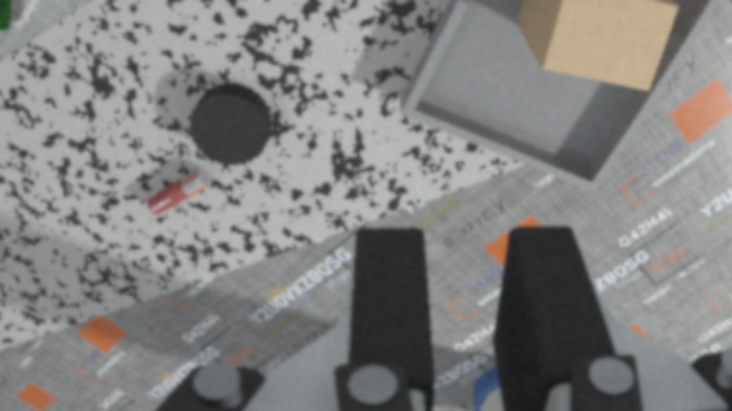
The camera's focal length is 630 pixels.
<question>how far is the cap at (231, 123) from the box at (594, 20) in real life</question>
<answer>Roughly 8.7 inches.</answer>
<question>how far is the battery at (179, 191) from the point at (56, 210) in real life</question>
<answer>Roughly 4.6 inches.</answer>
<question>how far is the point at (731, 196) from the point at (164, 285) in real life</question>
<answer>Roughly 17.7 inches.</answer>
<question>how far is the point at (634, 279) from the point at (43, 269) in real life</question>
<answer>Roughly 19.3 inches.</answer>
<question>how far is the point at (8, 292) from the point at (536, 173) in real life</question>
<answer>Roughly 18.0 inches.</answer>
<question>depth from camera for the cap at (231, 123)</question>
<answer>Roughly 15.1 inches.</answer>
